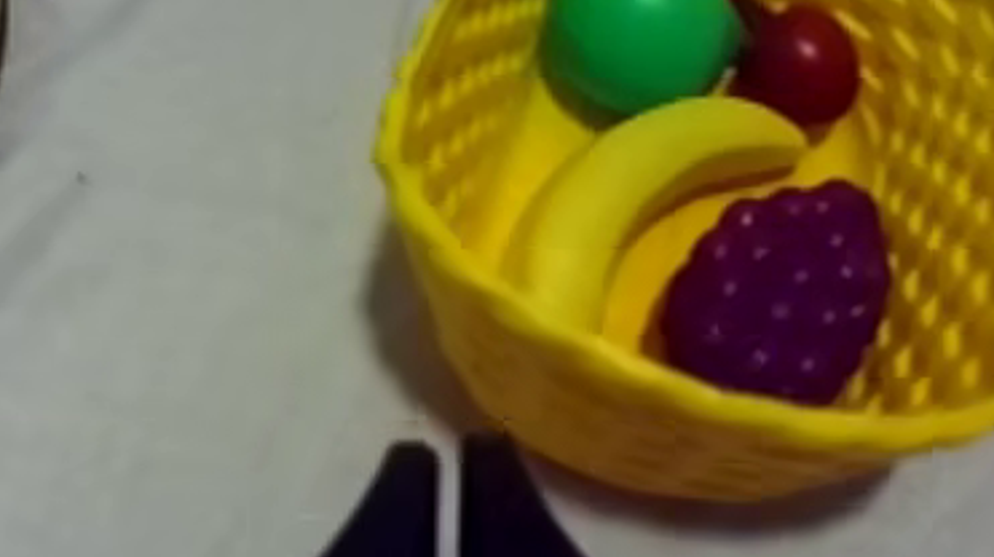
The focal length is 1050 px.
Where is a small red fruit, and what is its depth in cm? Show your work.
Pixel: (799, 60)
Opposite edges: (750, 39), (858, 88)
Size in pixels = √((858 − 750)² + (88 − 39)²) = 119 px
True size ≈ 4.3 cm
Depth = focal length × true size / size in pixels = 1050 × 4.3 / 119 = 37.9 cm
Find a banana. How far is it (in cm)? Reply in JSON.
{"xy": [647, 178], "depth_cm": 32.4}
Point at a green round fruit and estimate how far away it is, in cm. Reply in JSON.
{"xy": [639, 20], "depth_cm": 33.7}
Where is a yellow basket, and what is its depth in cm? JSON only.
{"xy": [714, 437], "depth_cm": 22.5}
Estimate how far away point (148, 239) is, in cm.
32.2
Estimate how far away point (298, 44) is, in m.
0.37
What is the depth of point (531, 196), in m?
0.34
